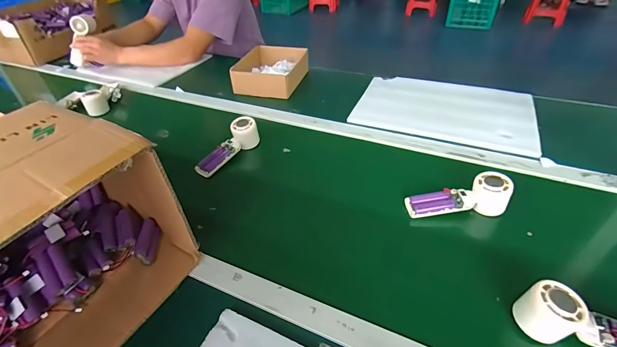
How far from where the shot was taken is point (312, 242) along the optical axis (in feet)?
2.117

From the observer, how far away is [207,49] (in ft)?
3.718

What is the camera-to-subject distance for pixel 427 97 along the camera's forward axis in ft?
2.878

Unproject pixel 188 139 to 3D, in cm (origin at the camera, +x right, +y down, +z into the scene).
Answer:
(-55.6, -16.0, 148.7)

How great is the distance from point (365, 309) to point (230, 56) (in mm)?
987

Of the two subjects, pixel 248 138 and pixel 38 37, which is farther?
pixel 38 37

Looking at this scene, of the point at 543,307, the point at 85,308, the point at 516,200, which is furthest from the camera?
the point at 516,200

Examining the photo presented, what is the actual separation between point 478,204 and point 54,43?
1.452 metres

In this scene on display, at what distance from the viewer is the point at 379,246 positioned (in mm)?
641

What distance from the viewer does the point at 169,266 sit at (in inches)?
19.49

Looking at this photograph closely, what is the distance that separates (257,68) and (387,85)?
0.406m

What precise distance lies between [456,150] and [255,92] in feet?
1.762

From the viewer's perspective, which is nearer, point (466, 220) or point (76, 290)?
point (76, 290)

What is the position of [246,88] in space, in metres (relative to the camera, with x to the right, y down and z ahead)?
(-0.176, -0.240, 0.909)

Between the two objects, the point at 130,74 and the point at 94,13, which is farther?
the point at 94,13

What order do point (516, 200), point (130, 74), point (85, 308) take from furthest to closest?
point (130, 74)
point (516, 200)
point (85, 308)

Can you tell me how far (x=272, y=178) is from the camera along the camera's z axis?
0.706m

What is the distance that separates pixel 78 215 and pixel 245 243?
11.14 inches

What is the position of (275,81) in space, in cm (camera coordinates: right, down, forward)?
(-9.1, -25.1, 88.1)

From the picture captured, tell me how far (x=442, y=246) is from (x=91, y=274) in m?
0.581

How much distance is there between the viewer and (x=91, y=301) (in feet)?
1.478

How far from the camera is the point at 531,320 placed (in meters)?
0.404

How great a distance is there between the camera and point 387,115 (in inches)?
32.21
